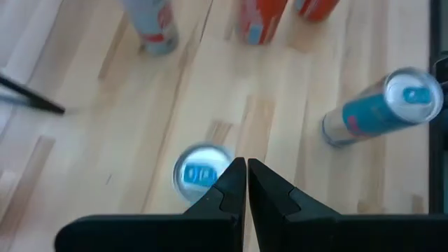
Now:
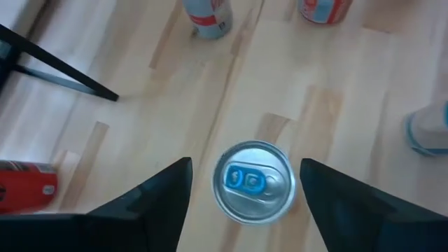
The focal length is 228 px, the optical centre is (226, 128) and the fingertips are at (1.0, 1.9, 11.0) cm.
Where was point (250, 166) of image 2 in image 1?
[203, 164]
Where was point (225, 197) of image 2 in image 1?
[183, 190]
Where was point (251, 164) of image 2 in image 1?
[203, 162]
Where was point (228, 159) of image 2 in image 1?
[184, 159]
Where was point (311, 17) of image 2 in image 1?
[246, 38]
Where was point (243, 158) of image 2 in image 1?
[196, 158]
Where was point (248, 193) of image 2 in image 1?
[203, 185]
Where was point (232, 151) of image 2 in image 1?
[187, 152]
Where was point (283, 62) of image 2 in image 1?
[225, 75]
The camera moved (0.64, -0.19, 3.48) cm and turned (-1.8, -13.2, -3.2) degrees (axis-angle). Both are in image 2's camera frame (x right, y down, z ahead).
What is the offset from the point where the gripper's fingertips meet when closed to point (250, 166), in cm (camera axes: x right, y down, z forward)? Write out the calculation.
Match in image 1: (203, 164)
Lens distortion: small
Corrected for the turn = (203, 164) rotated by (1.8, 13.2, 3.2) degrees = (254, 157)
Parallax in y = 157 - 166 = -9 px, too small to triangulate
Depth ≈ 14.5 cm
Right of the camera = (x - centre x) · depth / focal length = (250 - 226) · 14.5 / 228 = 1.5 cm
Down from the camera = (y - centre y) · depth / focal length = (166 - 128) · 14.5 / 228 = 2.4 cm
From the fingertips = (right, down, depth) - fingertips = (1.5, 2.4, 14.5) - (1.0, 1.9, 11.0) = (0.5, 0.5, 3.5) cm
Between the fingers? no
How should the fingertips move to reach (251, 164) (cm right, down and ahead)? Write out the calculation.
Match in image 1: (203, 162)
Lens distortion: small
Corrected for the turn = (203, 162) rotated by (1.8, 13.2, 3.2) degrees = (254, 155)
Parallax in y = 155 - 164 = -9 px, too small to triangulate
Depth ≈ 14.5 cm
Right of the camera = (x - centre x) · depth / focal length = (251 - 226) · 14.5 / 228 = 1.6 cm
Down from the camera = (y - centre y) · depth / focal length = (164 - 128) · 14.5 / 228 = 2.3 cm
From the fingertips = (right, down, depth) - fingertips = (1.6, 2.3, 14.5) - (1.0, 1.9, 11.0) = (0.6, 0.4, 3.5) cm
Between the fingers? no
